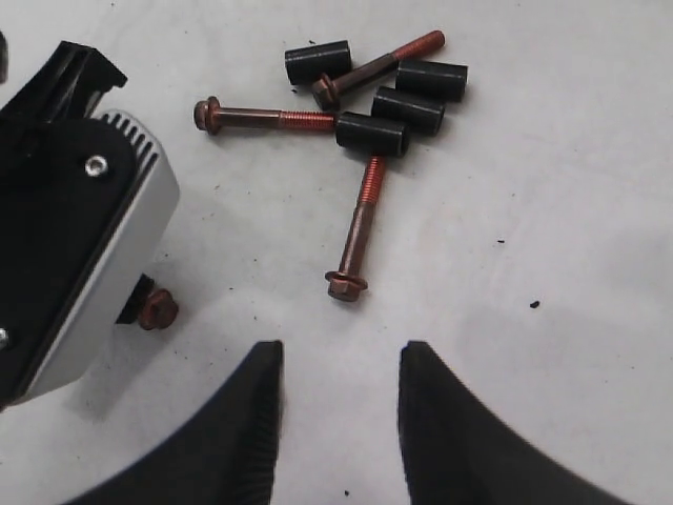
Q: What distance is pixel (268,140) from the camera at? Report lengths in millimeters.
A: Somewhere near 270 mm.
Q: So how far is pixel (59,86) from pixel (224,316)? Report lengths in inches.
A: That's roughly 5.3 in.
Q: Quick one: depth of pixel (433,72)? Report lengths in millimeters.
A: Somewhere near 252 mm.
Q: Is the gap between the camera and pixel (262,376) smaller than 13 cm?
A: Yep.
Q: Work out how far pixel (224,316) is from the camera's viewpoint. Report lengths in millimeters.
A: The camera is 247 mm from pixel (224,316).
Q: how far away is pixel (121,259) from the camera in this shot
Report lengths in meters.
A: Estimated at 0.158 m.
